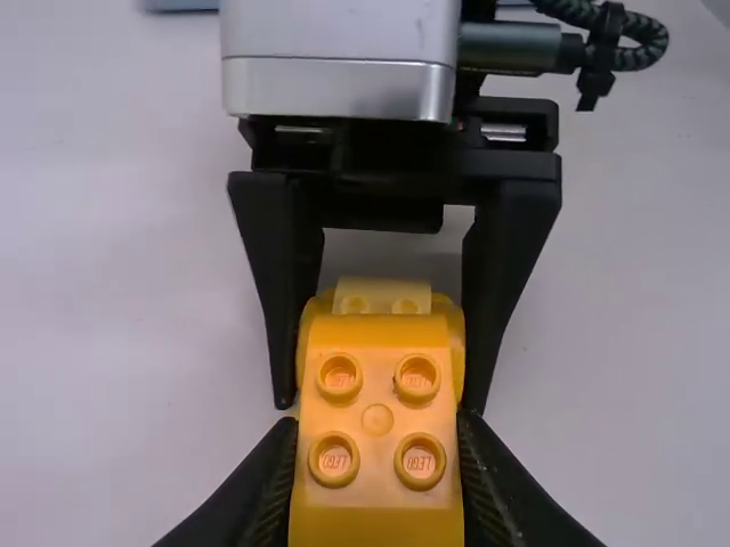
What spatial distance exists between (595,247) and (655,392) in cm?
7.2

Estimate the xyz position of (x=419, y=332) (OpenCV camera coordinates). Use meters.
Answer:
(0.010, 0.012, 0.096)

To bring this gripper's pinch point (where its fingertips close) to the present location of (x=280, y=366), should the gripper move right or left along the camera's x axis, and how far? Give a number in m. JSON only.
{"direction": "left", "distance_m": 0.032}

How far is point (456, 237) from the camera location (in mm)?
215

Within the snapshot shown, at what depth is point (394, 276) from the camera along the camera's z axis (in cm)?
20.2

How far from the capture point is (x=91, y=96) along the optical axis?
30.7 cm

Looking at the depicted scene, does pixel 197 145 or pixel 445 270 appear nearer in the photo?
pixel 445 270

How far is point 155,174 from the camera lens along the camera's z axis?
0.822 ft

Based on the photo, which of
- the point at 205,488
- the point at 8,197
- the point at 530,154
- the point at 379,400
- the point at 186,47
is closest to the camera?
the point at 379,400

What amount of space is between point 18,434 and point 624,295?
245 mm

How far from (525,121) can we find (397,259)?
0.09 m

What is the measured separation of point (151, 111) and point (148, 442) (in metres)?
0.23

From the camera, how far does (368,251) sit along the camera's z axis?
0.692ft

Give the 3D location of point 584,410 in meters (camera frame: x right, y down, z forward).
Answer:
(0.076, 0.048, 0.161)

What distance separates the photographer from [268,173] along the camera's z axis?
0.426ft

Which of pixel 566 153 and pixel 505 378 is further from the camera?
pixel 566 153

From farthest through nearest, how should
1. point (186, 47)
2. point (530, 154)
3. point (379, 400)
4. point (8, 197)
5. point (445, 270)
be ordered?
1. point (186, 47)
2. point (8, 197)
3. point (445, 270)
4. point (530, 154)
5. point (379, 400)

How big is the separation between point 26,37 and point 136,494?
40.7 centimetres

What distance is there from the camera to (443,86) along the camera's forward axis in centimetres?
8.1

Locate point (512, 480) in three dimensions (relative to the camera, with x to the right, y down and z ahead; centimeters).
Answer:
(2.0, 2.9, 6.4)

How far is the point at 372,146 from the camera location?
0.419ft

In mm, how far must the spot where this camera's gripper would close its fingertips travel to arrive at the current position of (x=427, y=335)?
25

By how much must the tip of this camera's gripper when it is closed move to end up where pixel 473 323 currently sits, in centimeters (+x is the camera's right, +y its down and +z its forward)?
(3.0, -2.0, 4.3)

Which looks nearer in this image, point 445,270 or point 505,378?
point 505,378

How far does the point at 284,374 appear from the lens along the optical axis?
0.15 meters

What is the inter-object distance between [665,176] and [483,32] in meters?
0.20

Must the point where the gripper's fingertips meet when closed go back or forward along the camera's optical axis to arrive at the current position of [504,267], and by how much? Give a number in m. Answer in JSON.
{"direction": "forward", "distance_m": 0.034}
